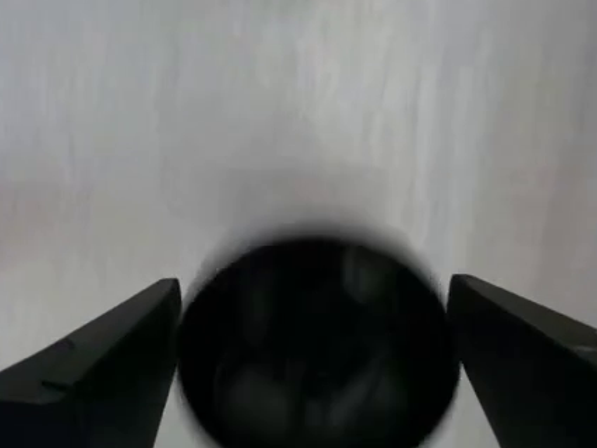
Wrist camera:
Question: distance from camera to the surface at [277, 134]? Roughly is fine.
Answer: Around 240 mm.

Question: Depth to the surface at [159, 274], please. Roughly is fine.
Answer: Around 251 mm.

Question: Is the surface at [455, 246] in excess of 620 mm from the lens?
Answer: No.

Question: Please report the distance between the lens and the surface at [249, 82]. Roughly is fine.
Answer: Around 236 mm.

Question: How far does the surface at [120, 7] lie from the point of view of this shot? Roughly is fine.
Answer: Around 230 mm.

Question: how far away is the surface at [524, 111] from the camera in this shot
Roughly is fine.
Answer: Around 239 mm.

